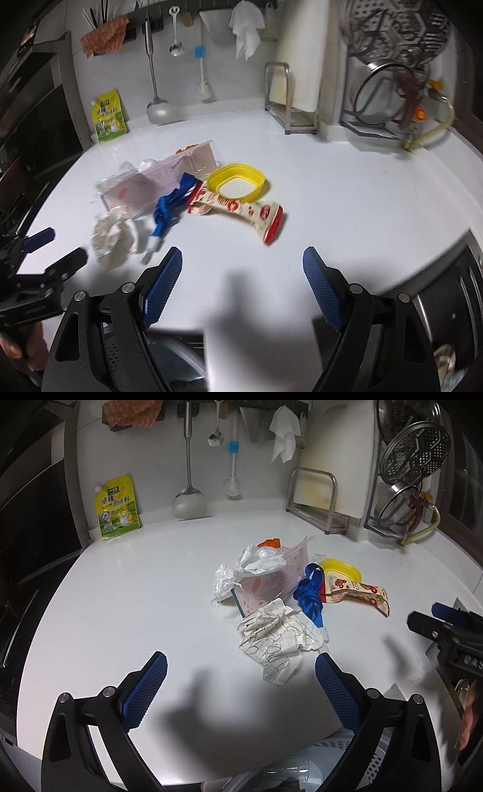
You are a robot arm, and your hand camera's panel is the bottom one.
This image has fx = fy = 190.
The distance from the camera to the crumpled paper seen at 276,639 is 14.3 centimeters.
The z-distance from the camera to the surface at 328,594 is 23.2 centimeters.
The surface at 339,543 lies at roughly 39.8 centimeters from the camera.
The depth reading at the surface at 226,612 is 21.7 centimeters.
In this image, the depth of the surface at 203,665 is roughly 16.5 centimeters.
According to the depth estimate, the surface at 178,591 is 24.6 centimeters from the camera.
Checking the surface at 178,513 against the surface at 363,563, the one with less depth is the surface at 363,563.
